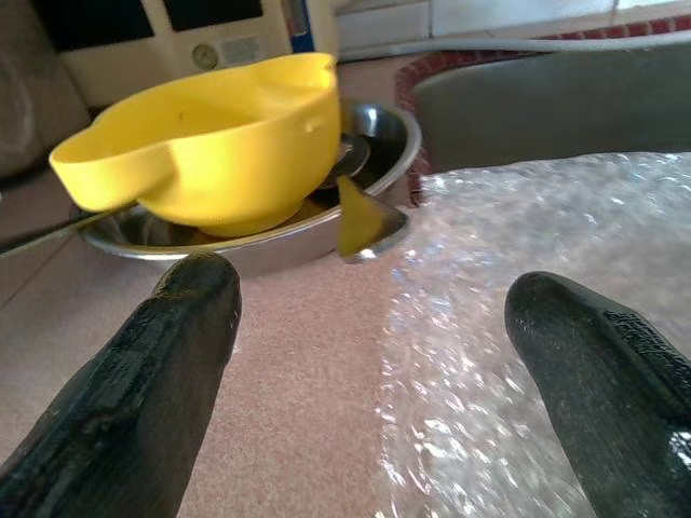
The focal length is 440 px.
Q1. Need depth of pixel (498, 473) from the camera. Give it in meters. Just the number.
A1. 0.088

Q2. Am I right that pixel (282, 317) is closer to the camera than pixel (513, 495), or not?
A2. no

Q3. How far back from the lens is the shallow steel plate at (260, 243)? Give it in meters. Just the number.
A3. 0.156

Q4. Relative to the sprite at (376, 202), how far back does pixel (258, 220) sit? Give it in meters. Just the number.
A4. no sprite in view

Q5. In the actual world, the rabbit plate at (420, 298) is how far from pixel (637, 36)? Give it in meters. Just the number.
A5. no rabbit plate visible

